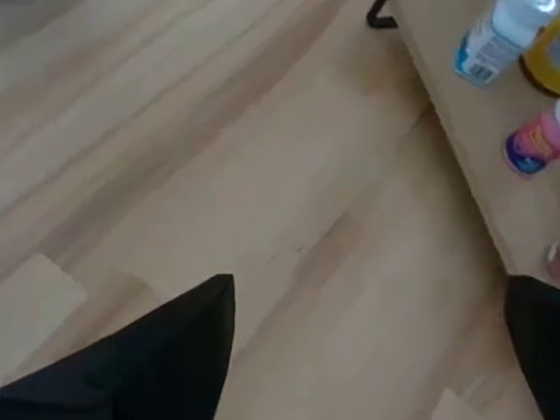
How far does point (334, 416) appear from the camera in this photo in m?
0.323

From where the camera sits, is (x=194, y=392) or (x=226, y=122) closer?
(x=194, y=392)

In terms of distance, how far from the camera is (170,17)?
0.402m

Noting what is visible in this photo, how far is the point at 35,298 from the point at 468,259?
1.044 feet

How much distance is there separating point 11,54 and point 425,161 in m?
0.326

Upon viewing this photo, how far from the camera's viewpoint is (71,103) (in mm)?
352

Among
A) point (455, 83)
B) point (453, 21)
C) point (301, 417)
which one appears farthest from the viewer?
point (453, 21)

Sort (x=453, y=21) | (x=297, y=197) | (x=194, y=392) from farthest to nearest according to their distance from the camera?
(x=453, y=21) > (x=297, y=197) > (x=194, y=392)

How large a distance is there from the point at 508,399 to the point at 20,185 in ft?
1.244

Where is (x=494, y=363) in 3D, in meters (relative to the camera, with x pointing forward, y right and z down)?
(0.370, 0.171, 0.122)

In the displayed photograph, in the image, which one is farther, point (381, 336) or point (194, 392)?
point (381, 336)

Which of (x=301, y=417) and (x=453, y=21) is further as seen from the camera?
(x=453, y=21)

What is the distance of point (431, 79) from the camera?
1.312 feet

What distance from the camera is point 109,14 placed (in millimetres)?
387

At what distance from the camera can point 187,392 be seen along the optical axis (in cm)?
8.1

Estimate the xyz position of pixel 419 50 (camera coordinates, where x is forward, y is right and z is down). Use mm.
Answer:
(407, 119, -136)

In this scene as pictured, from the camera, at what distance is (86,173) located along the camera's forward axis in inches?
13.27

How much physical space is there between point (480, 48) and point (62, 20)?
1.050 feet

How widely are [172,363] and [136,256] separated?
0.263m

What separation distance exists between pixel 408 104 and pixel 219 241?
8.77 inches

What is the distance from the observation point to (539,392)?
0.088 metres

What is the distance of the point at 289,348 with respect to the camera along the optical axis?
33.1 centimetres

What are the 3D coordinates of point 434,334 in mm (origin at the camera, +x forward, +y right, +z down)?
(364, 119, 96)
